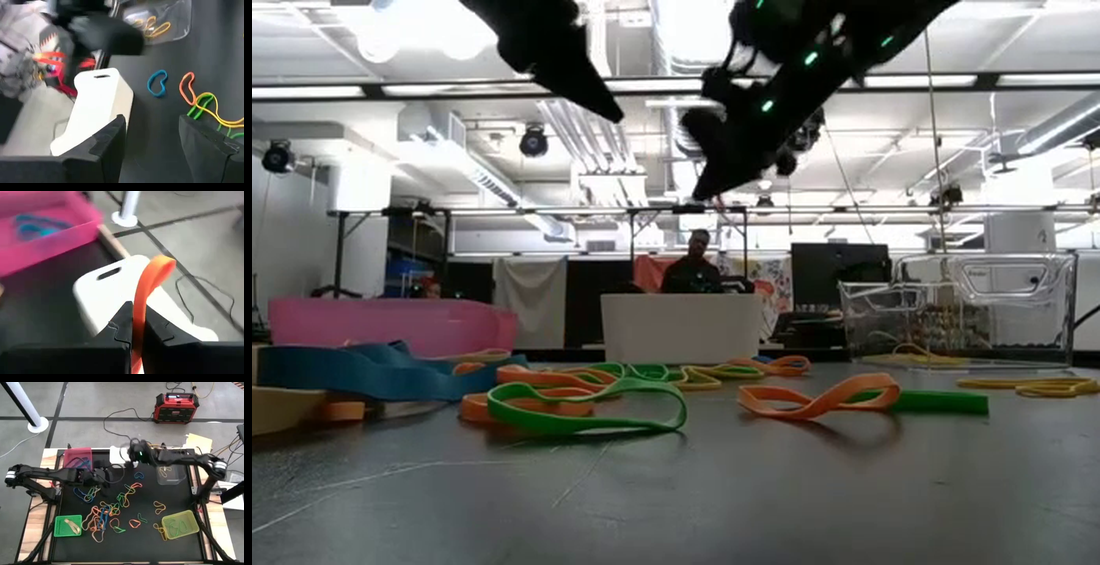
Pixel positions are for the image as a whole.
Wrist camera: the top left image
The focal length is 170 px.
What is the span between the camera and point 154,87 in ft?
1.267

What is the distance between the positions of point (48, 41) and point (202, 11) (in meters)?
3.006

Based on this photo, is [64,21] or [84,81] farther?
[84,81]

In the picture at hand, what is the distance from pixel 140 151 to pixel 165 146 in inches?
2.15

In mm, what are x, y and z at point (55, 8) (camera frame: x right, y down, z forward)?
(-77, -97, 201)

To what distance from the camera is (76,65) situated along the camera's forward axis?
22.8 cm

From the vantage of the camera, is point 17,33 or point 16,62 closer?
point 16,62

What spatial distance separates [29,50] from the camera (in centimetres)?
309.9

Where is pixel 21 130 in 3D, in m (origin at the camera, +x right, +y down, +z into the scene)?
(-1.267, 0.495, 2.203)

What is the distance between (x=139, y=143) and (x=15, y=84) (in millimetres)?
2994

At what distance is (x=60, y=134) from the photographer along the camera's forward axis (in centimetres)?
178.5

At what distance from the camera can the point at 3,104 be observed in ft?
7.441

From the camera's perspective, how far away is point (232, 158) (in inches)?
2.06

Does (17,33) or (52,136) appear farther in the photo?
(17,33)

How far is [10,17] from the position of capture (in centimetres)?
411.6

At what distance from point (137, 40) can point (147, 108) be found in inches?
9.54

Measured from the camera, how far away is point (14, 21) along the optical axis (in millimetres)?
4165

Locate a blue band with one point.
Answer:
(157, 83)
